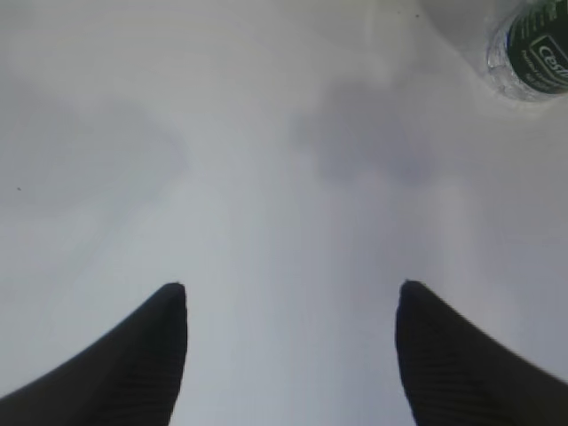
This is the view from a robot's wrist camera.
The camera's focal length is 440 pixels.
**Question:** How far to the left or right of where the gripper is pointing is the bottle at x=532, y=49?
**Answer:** About 13.7 centimeters to the right, I think.

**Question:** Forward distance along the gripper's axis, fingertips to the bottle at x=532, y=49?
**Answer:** 16.2 centimeters.

